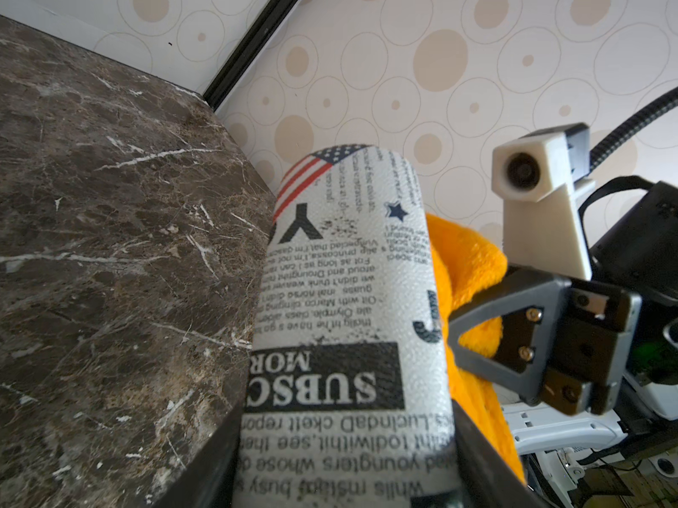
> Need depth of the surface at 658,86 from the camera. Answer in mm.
approx. 480 mm
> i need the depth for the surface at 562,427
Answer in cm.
approx. 35.3 cm
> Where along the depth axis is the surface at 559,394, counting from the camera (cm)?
approx. 15.2 cm
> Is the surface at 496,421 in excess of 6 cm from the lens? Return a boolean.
true
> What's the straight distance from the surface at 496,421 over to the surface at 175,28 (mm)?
approx. 733 mm
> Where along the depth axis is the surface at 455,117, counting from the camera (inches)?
approx. 22.8 in
